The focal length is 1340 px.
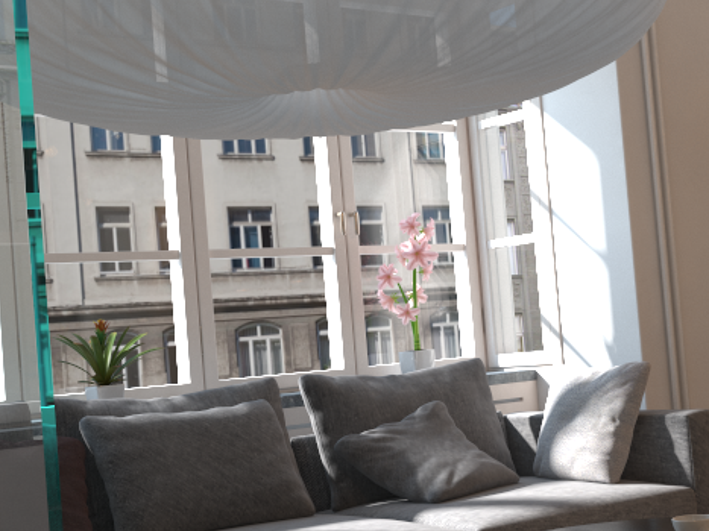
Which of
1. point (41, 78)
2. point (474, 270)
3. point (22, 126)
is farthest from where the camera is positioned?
point (474, 270)

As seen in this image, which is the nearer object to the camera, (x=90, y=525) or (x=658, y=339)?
(x=90, y=525)

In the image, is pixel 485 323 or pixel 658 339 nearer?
pixel 658 339

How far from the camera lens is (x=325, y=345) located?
177ft

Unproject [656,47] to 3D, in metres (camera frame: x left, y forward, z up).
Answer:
(-1.21, 5.30, 0.87)

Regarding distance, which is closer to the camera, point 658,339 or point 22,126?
point 22,126

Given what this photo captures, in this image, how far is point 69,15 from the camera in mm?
2232

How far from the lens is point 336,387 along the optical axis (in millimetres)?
4757

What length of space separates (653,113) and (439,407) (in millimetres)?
1489

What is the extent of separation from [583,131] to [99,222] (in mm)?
50246

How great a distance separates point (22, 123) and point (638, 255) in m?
4.52

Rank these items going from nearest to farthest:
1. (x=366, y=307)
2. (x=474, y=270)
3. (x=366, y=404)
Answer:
(x=366, y=404) < (x=474, y=270) < (x=366, y=307)

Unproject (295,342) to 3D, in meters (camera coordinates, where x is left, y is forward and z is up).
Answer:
(2.32, 54.05, -3.07)

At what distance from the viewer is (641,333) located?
16.9 ft

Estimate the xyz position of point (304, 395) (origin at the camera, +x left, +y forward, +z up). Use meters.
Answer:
(0.17, 4.73, -0.45)

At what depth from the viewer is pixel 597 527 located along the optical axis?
3.25 m

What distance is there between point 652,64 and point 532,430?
1548 mm

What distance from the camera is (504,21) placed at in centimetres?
230

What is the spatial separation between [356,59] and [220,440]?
85.2 inches

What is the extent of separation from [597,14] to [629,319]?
2949 millimetres

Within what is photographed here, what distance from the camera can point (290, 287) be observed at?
5431cm

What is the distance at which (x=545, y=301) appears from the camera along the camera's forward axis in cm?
559

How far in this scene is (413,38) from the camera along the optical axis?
7.50 ft
